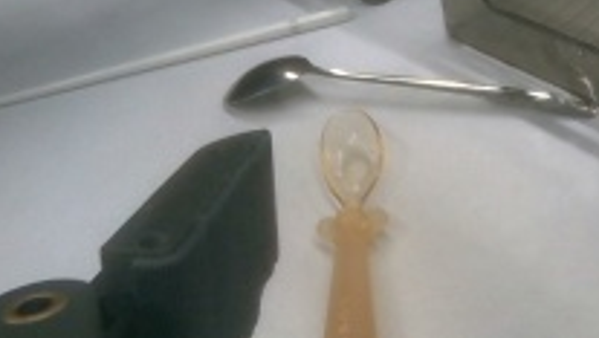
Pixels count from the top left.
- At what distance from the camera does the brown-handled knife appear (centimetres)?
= no brown-handled knife visible
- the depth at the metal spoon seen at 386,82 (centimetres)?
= 30.1
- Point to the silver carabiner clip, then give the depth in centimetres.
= not in the image
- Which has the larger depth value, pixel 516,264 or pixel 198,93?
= pixel 198,93
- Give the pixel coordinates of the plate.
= no plate in view
